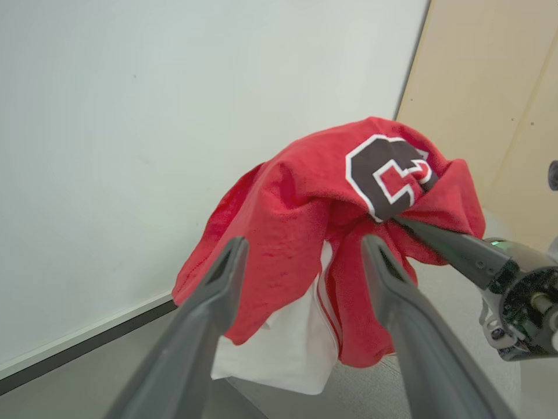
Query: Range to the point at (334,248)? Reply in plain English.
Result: Depth: 7.5 inches.
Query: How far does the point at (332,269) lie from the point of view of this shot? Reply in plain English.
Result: The camera is 8.0 inches from the point at (332,269).
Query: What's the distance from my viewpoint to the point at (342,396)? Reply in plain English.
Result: That's 14.4 inches.
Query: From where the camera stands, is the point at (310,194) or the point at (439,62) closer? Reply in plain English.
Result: The nearer one is the point at (310,194).
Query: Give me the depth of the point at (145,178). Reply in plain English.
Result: The camera is 25.0 inches from the point at (145,178).
